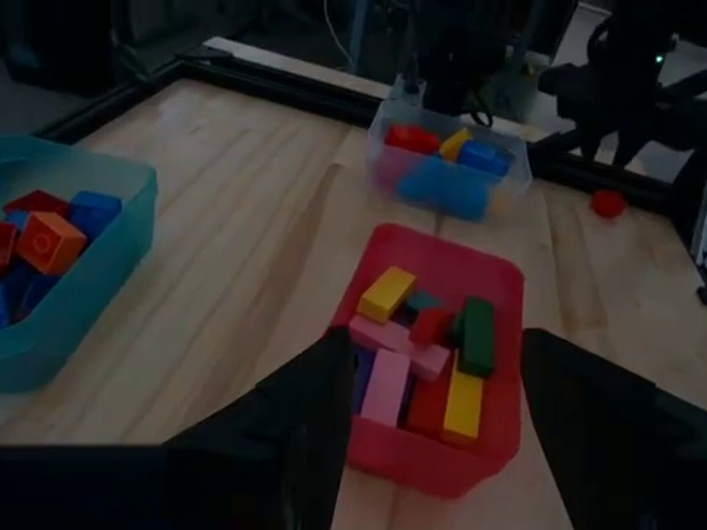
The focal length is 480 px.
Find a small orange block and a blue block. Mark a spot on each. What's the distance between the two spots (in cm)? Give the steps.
Small orange block: at (50, 243), depth ≈ 32.3 cm
Blue block: at (93, 206), depth ≈ 37.5 cm
Gap in the image plane ≈ 3.2 cm
Depth gap = 37.5 - 32.3 = 5.2 cm
Total distance = √(gap in the image plane² + depth gap²) = √(3.2² + 5.2²) = 6.1 cm
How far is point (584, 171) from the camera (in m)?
0.691
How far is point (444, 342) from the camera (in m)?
0.371
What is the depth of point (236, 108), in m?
0.625
